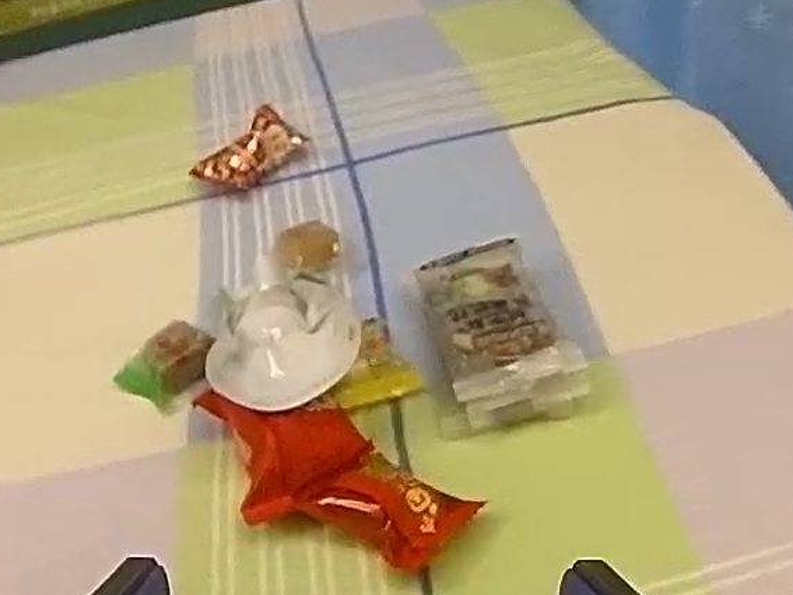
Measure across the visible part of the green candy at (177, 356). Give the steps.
Physical size ≈ 3.5 cm
Opposite edges: (140, 396), (203, 329)
Size in the image = sqrt((203 - 140)^2 + (396 - 329)^2) = 92 px
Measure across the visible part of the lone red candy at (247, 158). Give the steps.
Physical size ≈ 4.7 cm
Opposite edges: (214, 188), (288, 124)
Size in the image = sqrt((288 - 214)^2 + (188 - 124)^2) = 98 px
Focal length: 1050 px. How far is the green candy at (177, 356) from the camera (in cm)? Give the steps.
Distance = focal length * physical size / size in the image = 1050 * 3.5 / 92 = 39.9 cm
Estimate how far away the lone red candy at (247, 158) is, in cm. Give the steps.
Distance = focal length * physical size / size in the image = 1050 * 4.7 / 98 = 50.4 cm
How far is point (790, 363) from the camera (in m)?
0.34
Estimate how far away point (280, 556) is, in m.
0.31
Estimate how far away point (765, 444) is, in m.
0.31
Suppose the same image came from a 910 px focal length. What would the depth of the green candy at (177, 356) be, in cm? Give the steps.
Distance = focal length * physical size / size in the image = 910 * 3.5 / 92 = 34.6 cm
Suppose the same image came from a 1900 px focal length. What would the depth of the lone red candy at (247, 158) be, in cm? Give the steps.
Distance = focal length * physical size / size in the image = 1900 * 4.7 / 98 = 91.1 cm
